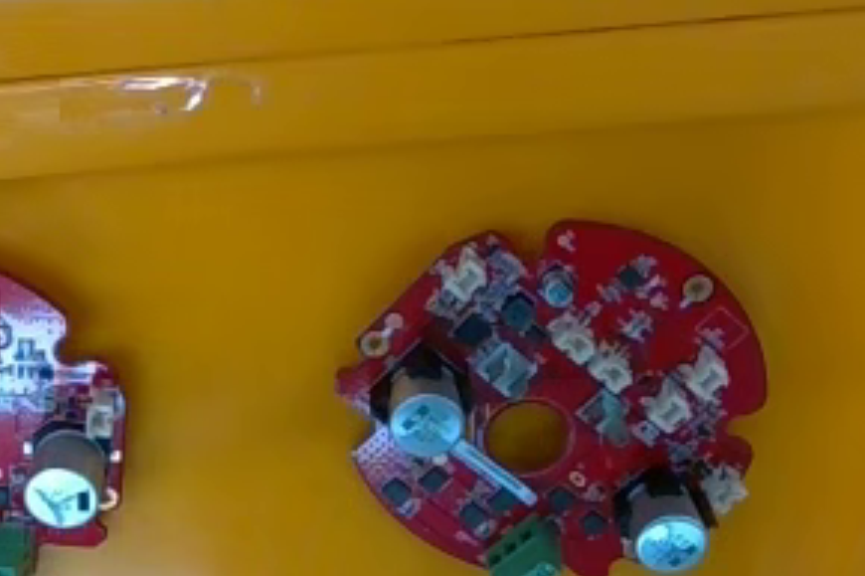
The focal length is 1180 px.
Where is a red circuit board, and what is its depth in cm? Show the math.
Pixel: (598, 329)
Edge pixels: (348, 367), (733, 419)
Size in pixels = √((733 - 348)² + (419 - 367)²) = 388 px
Actual size ≈ 8.7 cm
Depth = focal length × actual size / size in pixels = 1180 × 8.7 / 388 = 26.5 cm
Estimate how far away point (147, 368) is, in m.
0.262
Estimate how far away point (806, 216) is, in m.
0.257
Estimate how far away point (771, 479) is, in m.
0.280
